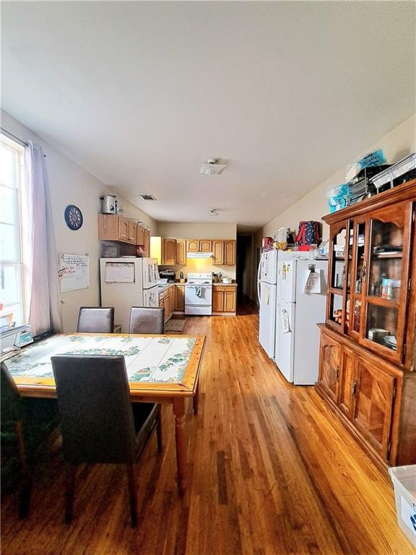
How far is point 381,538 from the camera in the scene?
43.8 inches

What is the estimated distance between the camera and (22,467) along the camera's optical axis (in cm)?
120

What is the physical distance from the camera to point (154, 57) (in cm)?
122

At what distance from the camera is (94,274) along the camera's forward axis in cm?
307

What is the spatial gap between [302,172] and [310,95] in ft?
4.39

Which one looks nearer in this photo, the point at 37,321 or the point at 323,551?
the point at 323,551

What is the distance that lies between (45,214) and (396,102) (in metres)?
2.99

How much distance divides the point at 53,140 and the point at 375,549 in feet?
12.2

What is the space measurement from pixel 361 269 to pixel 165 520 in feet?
6.95

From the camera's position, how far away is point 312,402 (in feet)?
7.32

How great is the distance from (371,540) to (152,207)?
495cm

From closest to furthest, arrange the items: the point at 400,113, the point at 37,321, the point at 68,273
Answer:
the point at 400,113
the point at 37,321
the point at 68,273

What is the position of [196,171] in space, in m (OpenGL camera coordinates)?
(-0.14, 1.34, -2.74)

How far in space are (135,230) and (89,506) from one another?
341 centimetres

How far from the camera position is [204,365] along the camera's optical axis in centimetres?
302

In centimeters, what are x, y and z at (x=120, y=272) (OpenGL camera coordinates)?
(-130, 8, -320)

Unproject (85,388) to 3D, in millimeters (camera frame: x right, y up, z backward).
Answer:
(-616, -558, -1091)

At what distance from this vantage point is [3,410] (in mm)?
1110

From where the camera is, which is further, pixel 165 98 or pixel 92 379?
pixel 165 98

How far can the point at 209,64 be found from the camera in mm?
1258

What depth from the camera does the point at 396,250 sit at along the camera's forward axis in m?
1.49

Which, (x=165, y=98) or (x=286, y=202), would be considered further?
(x=286, y=202)

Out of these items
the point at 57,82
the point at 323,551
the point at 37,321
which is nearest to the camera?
the point at 323,551
